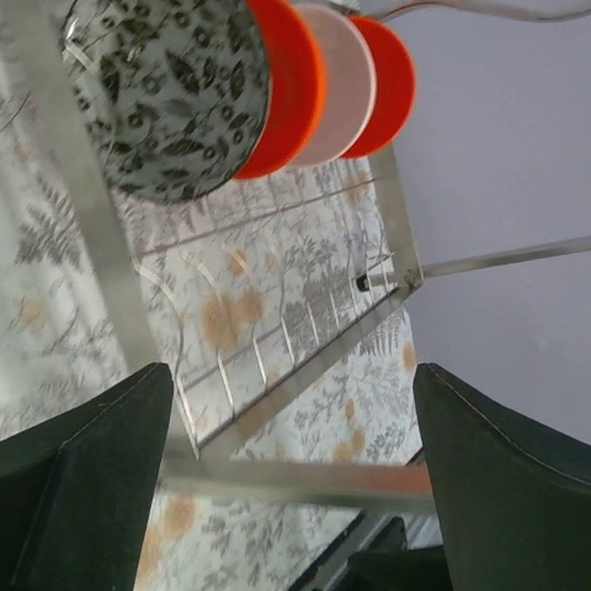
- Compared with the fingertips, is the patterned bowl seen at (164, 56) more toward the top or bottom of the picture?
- top
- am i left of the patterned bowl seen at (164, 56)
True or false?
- false
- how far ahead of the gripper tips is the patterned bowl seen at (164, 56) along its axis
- 21.7 cm
